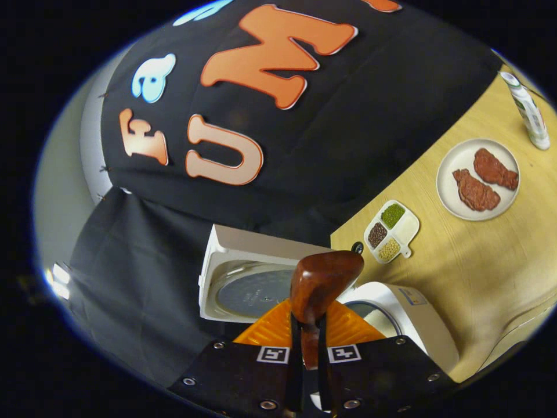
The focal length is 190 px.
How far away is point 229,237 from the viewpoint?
17.9 centimetres

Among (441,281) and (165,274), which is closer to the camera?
(441,281)

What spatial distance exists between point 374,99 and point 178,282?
1.114 metres

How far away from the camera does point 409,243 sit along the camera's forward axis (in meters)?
0.368

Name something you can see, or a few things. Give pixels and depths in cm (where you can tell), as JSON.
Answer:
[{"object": "seasoning dish", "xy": [391, 232], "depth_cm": 43.4}, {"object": "bottle", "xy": [530, 113]}, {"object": "spoon bowl", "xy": [327, 278], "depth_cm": 7.6}, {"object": "wooden table", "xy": [501, 273]}, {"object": "cooker lid", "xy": [246, 287], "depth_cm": 23.3}]

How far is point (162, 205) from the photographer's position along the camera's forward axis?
920mm

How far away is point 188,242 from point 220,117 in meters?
0.701

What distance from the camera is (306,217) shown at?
0.858 meters

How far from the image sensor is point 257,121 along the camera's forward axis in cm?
50.6

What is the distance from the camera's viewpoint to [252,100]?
0.450 m

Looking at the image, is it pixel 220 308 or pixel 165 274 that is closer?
pixel 220 308

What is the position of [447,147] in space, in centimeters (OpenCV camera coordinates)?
(43.7, -19.4, 31.9)

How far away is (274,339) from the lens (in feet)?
0.249

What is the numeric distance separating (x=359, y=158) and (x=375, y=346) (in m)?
0.609

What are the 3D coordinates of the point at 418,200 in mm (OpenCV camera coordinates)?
(363, -30, 390)

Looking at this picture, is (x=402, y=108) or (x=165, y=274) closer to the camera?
(x=402, y=108)

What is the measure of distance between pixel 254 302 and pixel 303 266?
0.232 m

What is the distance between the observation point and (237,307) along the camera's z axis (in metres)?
0.264
